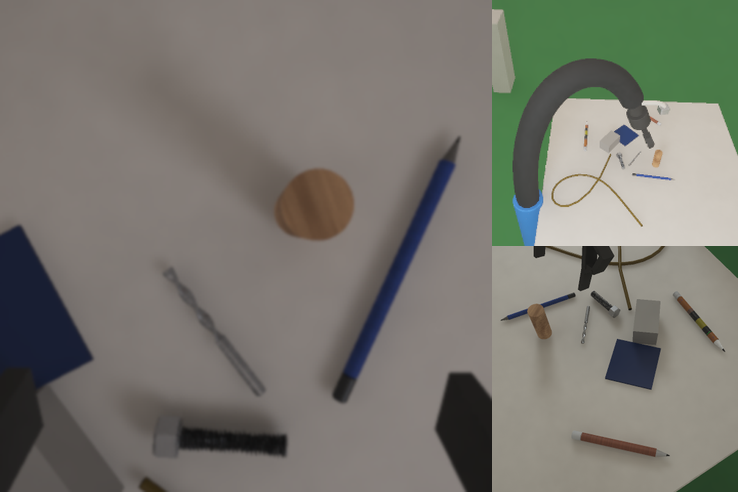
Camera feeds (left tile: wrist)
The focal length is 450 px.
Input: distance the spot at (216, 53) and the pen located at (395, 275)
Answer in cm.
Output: ~14.3 cm
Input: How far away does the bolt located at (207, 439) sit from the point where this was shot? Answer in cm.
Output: ~22.6 cm
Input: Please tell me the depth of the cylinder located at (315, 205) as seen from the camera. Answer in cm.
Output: ~16.6 cm
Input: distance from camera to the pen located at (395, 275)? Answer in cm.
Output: ~22.5 cm
